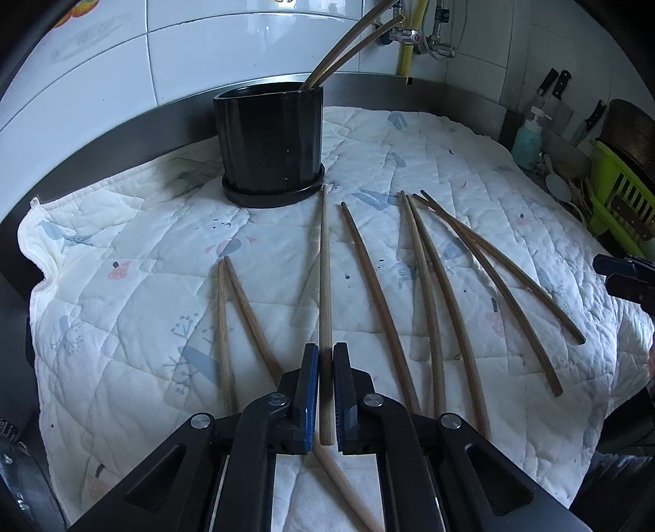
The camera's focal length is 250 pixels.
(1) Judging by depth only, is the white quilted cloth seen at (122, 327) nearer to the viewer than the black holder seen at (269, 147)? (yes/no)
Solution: Yes.
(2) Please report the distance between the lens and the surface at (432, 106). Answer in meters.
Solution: 0.46 m.
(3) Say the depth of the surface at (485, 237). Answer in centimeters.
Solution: 22 cm.
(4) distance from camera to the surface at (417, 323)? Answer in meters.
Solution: 0.16 m.
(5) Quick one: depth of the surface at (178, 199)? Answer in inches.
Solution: 9 in.
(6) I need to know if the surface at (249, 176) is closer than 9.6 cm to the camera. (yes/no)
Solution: No.
